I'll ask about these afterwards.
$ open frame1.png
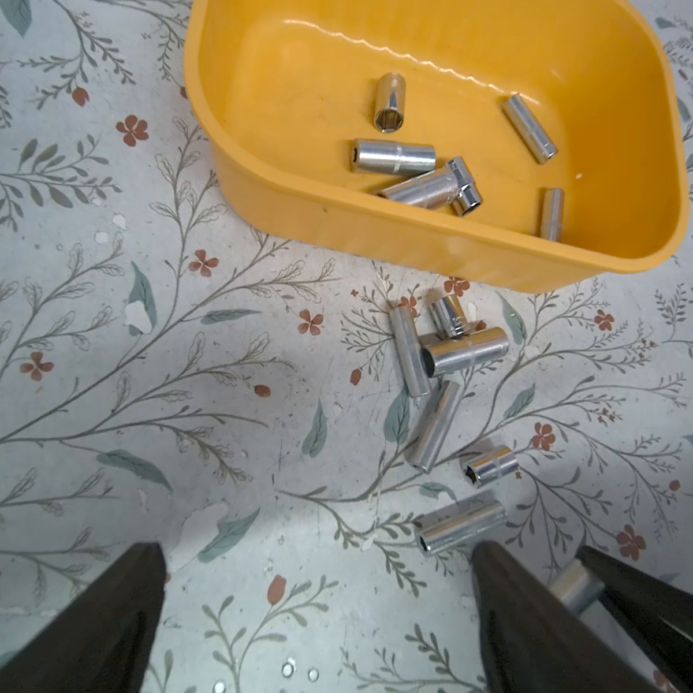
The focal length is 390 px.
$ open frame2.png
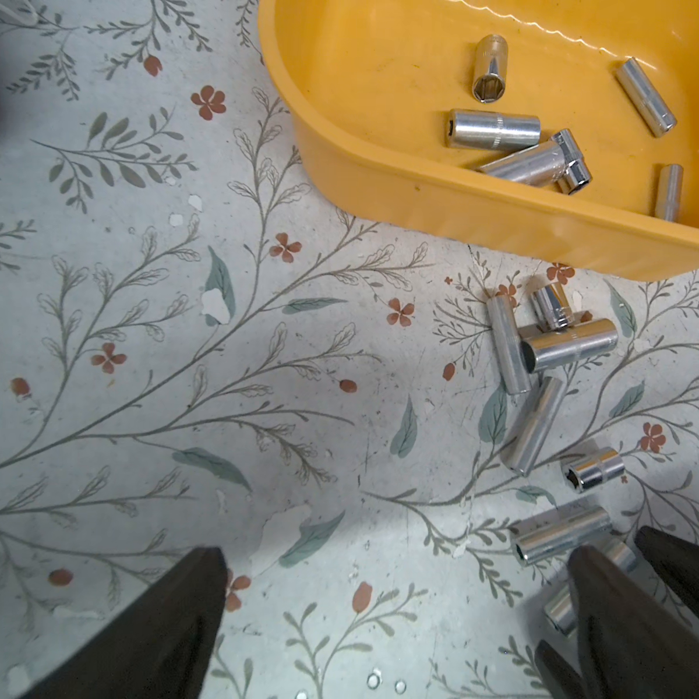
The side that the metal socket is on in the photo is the right.
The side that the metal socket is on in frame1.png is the right.
